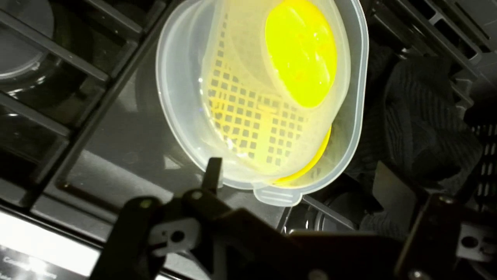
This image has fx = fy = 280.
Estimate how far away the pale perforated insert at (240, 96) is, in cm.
22.0
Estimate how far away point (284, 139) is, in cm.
23.2
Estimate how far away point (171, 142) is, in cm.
29.2
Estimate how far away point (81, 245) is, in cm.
26.1
